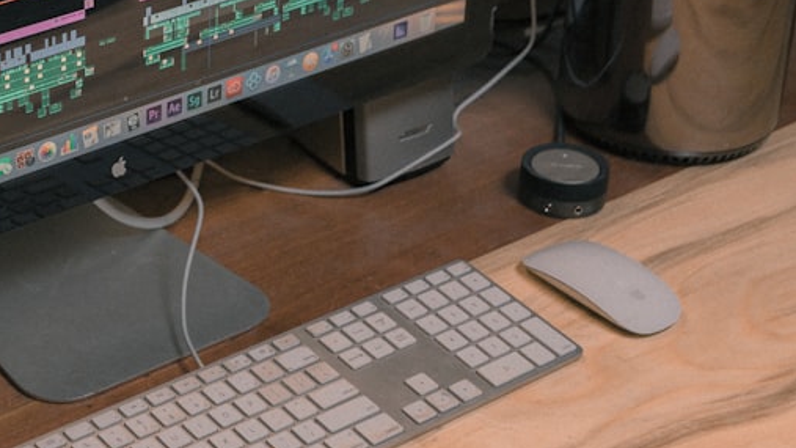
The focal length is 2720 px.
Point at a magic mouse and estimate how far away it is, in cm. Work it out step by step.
Pixel: (608, 285)
Endpoints: (534, 252), (677, 318)
Apparent span = √((677 - 534)² + (318 - 252)²) = 157 px
True span ≈ 10.0 cm
Depth = focal length · true span / apparent span = 2720 · 10.0 / 157 = 173.2 cm
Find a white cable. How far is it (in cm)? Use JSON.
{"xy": [454, 117], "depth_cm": 191.6}
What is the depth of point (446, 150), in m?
1.892
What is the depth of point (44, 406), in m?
1.650
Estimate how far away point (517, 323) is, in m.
1.700
